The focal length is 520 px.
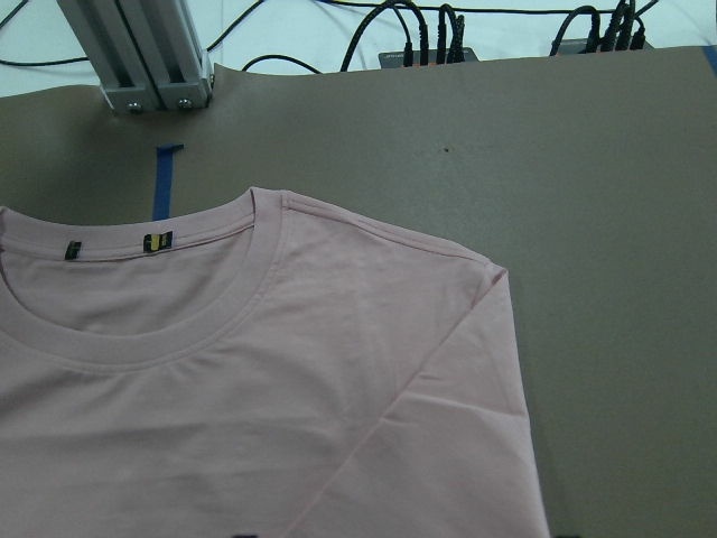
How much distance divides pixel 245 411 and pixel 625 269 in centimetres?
23.5

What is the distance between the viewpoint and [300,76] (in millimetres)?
376

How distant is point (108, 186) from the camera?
0.331m

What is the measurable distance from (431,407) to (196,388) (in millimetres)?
125

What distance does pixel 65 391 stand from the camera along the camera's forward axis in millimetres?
274

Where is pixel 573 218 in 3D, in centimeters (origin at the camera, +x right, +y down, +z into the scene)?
(13.5, -3.1, 32.7)

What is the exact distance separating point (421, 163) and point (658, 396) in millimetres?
194

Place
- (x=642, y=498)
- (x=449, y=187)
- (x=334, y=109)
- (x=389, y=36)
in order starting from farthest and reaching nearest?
(x=389, y=36) → (x=334, y=109) → (x=449, y=187) → (x=642, y=498)

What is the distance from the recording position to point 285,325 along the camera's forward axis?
11.47 inches

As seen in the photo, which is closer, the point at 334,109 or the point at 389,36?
the point at 334,109

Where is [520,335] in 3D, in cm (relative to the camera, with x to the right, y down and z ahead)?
(9.0, 3.8, 29.1)

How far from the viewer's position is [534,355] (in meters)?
0.287

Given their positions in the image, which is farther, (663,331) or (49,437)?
(663,331)

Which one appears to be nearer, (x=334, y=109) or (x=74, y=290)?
(x=74, y=290)

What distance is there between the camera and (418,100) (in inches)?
14.50

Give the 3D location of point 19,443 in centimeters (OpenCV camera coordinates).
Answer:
(-17.3, 8.9, 26.2)

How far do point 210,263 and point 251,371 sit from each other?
0.071m

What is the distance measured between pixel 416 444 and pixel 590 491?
89 millimetres

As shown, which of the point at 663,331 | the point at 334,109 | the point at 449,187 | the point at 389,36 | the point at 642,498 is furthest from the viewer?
the point at 389,36

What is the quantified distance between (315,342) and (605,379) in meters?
0.159

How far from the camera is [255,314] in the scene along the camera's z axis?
0.965ft

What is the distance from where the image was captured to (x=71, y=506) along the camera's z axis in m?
0.250

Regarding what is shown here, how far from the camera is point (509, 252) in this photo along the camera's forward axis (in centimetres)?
31.5
